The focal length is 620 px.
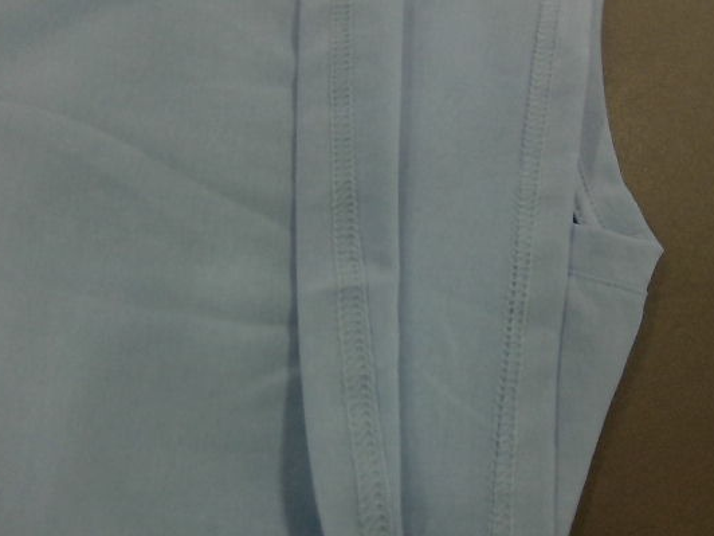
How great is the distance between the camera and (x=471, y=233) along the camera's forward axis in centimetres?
21.0

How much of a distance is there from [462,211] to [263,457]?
0.102m

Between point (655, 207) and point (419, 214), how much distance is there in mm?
88

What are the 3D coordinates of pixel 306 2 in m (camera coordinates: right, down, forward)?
(-0.019, -0.100, 0.232)

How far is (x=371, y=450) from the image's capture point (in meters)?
0.182

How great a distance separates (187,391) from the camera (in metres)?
0.181

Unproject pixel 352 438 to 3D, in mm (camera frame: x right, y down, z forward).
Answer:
(-1, 50, 182)

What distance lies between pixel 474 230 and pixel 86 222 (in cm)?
12.5

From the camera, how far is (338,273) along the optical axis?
199 millimetres

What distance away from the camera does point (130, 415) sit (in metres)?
0.176

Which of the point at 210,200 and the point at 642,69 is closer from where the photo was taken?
the point at 210,200

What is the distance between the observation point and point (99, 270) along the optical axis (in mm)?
189

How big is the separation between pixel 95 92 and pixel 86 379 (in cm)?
9.7

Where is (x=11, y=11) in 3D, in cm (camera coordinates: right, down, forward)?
(-12.1, -9.0, 21.4)

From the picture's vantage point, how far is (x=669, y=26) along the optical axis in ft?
0.836

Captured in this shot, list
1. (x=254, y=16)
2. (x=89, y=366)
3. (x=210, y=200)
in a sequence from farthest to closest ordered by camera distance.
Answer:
1. (x=254, y=16)
2. (x=210, y=200)
3. (x=89, y=366)

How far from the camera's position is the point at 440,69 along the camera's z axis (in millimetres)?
231

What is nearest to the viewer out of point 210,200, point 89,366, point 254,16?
point 89,366

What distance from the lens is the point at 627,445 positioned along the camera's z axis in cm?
19.5

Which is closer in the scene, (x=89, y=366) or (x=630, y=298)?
(x=89, y=366)

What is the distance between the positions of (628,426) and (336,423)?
3.64 inches

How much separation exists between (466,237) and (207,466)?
10.8cm

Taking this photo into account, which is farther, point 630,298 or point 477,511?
point 630,298
